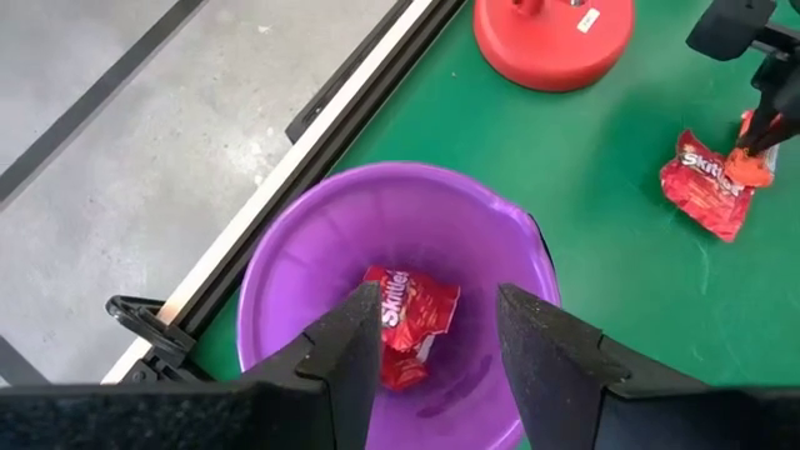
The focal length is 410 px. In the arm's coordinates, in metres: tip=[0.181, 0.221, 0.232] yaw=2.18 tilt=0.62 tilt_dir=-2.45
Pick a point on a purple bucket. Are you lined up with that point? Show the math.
Purple bucket: pixel (398, 214)
Spot straight below the gripper: (434, 325)
Error right in the image ≈ -0.023 m
Error up in the image ≈ 0.068 m
Image right, in the arm's axes = (cos(yaw), sin(yaw)) = (cos(2.18), sin(2.18)) = (-0.572, 0.820)
Image up, in the arm's axes = (-sin(yaw), cos(yaw)) = (-0.820, -0.572)
Move = error right * image right + error up * image up = -0.023 * (-0.572, 0.820) + 0.068 * (-0.820, -0.572) = (-0.043, -0.058) m
New position = tip + move = (0.181, 0.221) + (-0.043, -0.058) = (0.138, 0.163) m
Distance to move = sqrt((-0.043)^2 + (-0.058)^2) = 0.072 m
Lined up (within 0.02 m)? 0.072 >= 0.02, so no
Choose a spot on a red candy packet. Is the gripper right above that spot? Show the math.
Red candy packet: pixel (418, 300)
Spot straight below the gripper: (434, 325)
Error right in the image ≈ -0.012 m
Error up in the image ≈ 0.018 m
Image right, in the arm's axes = (cos(yaw), sin(yaw)) = (cos(2.18), sin(2.18)) = (-0.572, 0.820)
Image up, in the arm's axes = (-sin(yaw), cos(yaw)) = (-0.820, -0.572)
Move = error right * image right + error up * image up = -0.012 * (-0.572, 0.820) + 0.018 * (-0.820, -0.572) = (-0.008, -0.020) m
New position = tip + move = (0.181, 0.221) + (-0.008, -0.020) = (0.173, 0.201) m
Distance to move = sqrt((-0.008)^2 + (-0.020)^2) = 0.022 m
Lined up (within 0.02 m)? 0.022 >= 0.02, so no
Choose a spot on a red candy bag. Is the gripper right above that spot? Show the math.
Red candy bag: pixel (713, 199)
Spot straight below the gripper: (434, 325)
Error right in the image ≈ 0.242 m
Error up in the image ≈ 0.106 m
Image right, in the arm's axes = (cos(yaw), sin(yaw)) = (cos(2.18), sin(2.18)) = (-0.572, 0.820)
Image up, in the arm's axes = (-sin(yaw), cos(yaw)) = (-0.820, -0.572)
Move = error right * image right + error up * image up = 0.242 * (-0.572, 0.820) + 0.106 * (-0.820, -0.572) = (-0.225, 0.138) m
New position = tip + move = (0.181, 0.221) + (-0.225, 0.138) = (-0.044, 0.359) m
Distance to move = sqrt((-0.225)^2 + 0.138^2) = 0.264 m
Lined up (within 0.02 m)? 0.264 >= 0.02, so no
